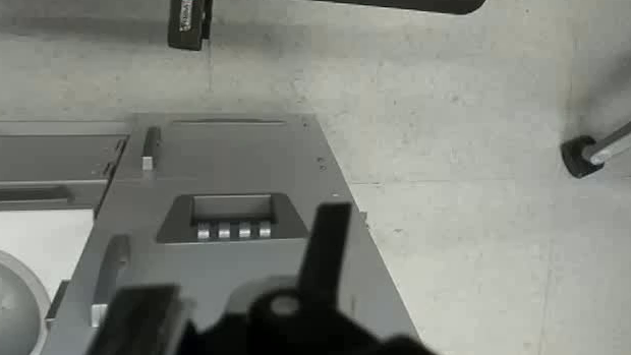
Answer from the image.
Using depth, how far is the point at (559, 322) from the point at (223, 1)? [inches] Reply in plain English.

The distance of the point at (559, 322) from the point at (223, 1) is about 32.7 in.

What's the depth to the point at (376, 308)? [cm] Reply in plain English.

The depth of the point at (376, 308) is 56.0 cm.

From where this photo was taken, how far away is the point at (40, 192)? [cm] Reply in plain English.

In camera coordinates, the point at (40, 192) has a depth of 79.1 cm.

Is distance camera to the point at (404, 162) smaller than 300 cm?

Yes.

